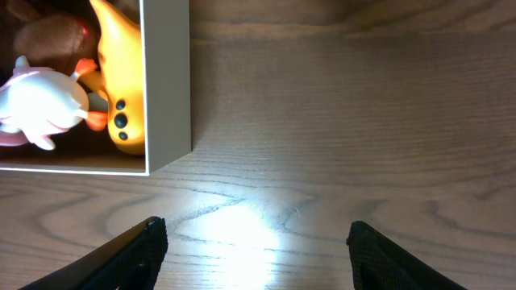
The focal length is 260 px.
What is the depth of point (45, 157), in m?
0.28
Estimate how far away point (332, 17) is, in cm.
27.7
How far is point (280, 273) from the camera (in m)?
0.32
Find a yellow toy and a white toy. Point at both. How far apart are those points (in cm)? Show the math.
Yellow toy: pixel (121, 72), depth ≈ 24.3 cm
White toy: pixel (40, 101), depth ≈ 21.2 cm
Difference across the image ≈ 6.0 cm
Depth difference = 24.3 − 21.2 = 3.1 cm
Total distance = √(difference across the image² + depth difference²) = √(6.0² + 3.1²) = 6.8 cm
